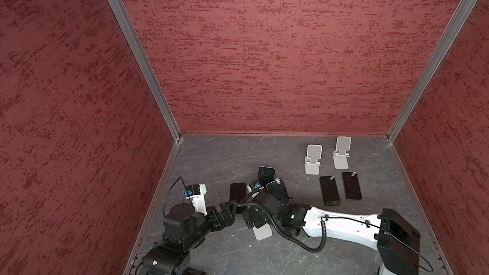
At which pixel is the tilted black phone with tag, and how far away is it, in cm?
(276, 189), 86.9 cm
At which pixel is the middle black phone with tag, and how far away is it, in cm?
(331, 194), 100.3 cm
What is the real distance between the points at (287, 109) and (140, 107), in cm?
65.4
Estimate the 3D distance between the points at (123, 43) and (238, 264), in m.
0.923
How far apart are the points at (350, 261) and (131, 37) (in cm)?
117.0
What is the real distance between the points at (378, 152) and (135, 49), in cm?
119.6
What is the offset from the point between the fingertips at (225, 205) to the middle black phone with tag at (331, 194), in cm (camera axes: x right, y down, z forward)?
41.2, 0.9, 27.6
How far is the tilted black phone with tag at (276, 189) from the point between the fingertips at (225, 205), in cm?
22.3
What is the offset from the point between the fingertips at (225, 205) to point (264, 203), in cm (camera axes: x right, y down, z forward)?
13.2, -3.4, -13.0
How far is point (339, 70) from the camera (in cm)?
96.1
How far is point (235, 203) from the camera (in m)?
0.693
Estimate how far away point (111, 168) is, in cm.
76.9
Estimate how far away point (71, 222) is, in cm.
62.1
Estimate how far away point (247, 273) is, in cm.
80.4
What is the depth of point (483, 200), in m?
0.723
